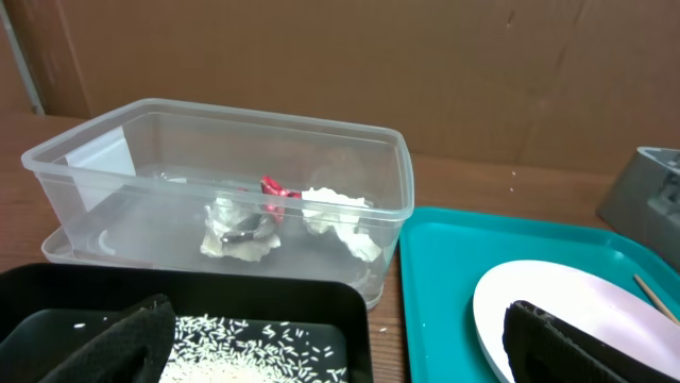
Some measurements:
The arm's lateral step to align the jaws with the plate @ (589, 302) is 23.5cm right.
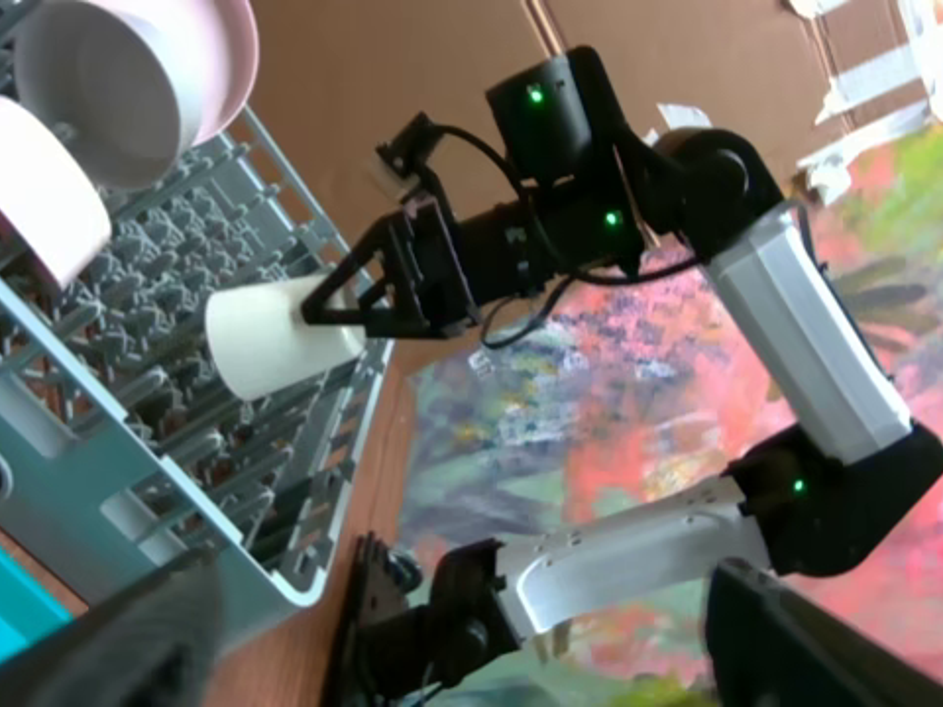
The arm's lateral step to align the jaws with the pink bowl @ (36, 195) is 23.1cm left.
